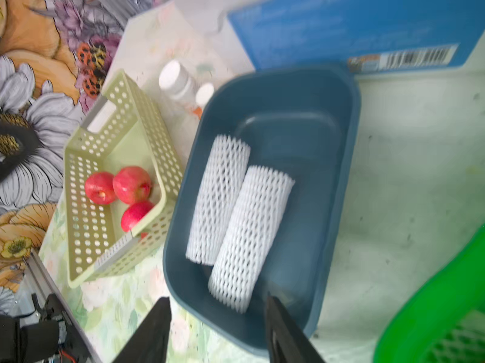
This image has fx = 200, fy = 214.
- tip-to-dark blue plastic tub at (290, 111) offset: right 0.089 meters, up 0.056 meters, forward 0.208 meters
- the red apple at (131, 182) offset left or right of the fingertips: left 0.144 meters
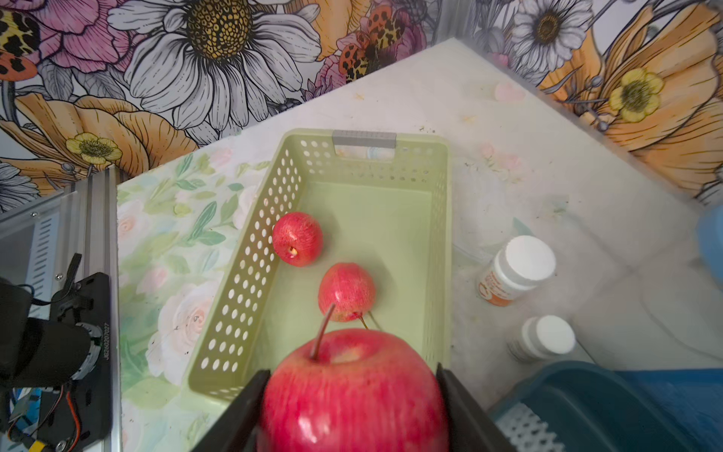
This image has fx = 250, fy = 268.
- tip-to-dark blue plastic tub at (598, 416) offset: right 0.217 meters, down 0.146 meters, forward 0.074 meters
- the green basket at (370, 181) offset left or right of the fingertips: right 0.019 meters
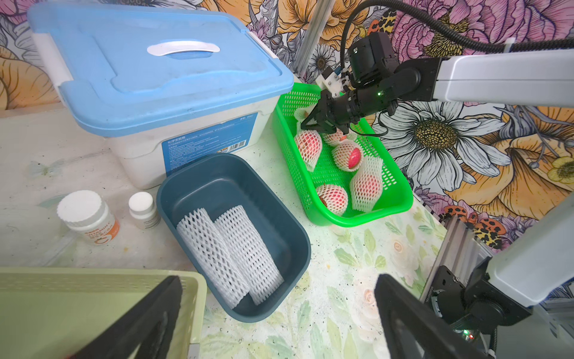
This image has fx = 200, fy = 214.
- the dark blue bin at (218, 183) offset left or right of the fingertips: left 0.127 meters
